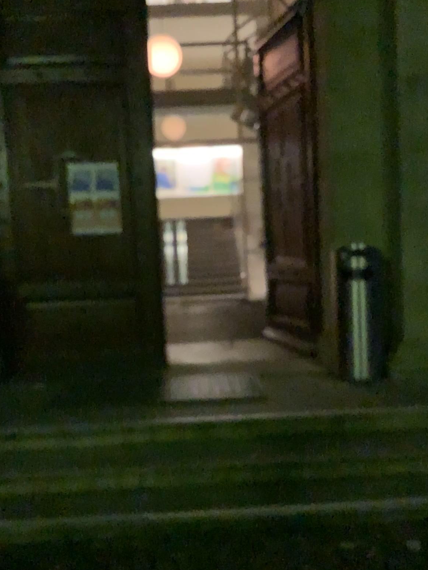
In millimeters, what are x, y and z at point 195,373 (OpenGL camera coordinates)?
(-145, -710, -4845)

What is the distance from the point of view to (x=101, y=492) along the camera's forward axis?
11.3ft

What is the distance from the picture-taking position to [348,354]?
4645mm

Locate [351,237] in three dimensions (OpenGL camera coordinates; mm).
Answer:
(1138, 393, -4996)

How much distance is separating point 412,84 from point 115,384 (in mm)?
3227

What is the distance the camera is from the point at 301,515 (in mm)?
3236

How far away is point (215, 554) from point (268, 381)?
5.92 feet

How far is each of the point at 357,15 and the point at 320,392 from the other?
3.02 m

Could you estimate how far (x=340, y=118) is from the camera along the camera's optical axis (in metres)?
4.93

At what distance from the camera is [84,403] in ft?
14.0

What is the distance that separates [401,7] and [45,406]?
3.96 metres

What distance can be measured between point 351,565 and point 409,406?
147 centimetres

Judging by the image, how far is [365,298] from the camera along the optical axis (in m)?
4.70

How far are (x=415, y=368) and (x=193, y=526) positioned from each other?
2.36 meters

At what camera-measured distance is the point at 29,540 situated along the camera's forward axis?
3143 mm

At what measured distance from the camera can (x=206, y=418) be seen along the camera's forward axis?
4.01m

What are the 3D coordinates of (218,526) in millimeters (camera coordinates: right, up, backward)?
(22, -1267, -3185)

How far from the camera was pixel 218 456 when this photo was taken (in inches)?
144
